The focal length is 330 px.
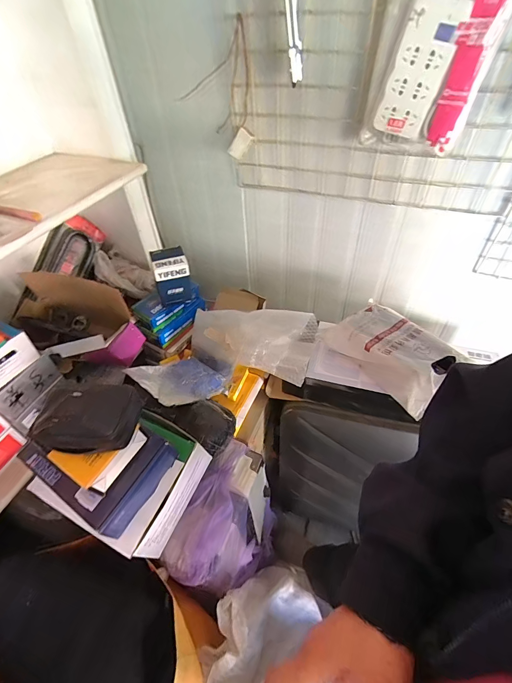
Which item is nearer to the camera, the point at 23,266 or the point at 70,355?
the point at 70,355

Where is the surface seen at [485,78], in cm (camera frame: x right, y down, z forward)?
(31.6, -36.2, 45.3)

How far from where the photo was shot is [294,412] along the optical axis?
0.801 metres

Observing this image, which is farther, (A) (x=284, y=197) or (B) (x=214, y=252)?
(B) (x=214, y=252)

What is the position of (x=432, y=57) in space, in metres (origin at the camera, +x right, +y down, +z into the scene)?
(0.240, -0.385, 0.448)

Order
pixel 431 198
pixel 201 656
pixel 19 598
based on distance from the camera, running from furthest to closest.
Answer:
pixel 431 198 > pixel 201 656 > pixel 19 598

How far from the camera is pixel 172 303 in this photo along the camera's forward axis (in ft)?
2.684

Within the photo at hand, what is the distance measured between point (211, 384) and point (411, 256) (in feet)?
1.845

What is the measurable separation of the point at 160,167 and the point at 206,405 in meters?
0.616

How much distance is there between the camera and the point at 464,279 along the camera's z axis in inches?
30.04

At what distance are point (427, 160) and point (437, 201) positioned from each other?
9.5 cm

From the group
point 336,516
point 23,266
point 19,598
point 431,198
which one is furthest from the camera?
point 336,516

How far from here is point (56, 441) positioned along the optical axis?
447mm

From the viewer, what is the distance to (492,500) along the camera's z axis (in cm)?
25.8

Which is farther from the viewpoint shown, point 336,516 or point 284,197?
point 336,516

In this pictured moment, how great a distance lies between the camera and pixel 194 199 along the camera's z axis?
0.897m

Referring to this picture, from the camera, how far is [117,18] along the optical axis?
0.649 m

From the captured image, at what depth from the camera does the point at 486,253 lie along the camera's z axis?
0.696m

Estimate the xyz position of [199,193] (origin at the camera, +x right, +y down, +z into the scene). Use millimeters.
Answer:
(-151, -396, 880)

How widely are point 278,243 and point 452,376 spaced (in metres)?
0.675

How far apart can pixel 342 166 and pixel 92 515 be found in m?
0.782

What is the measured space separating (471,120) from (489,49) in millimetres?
106

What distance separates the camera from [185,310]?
2.840ft
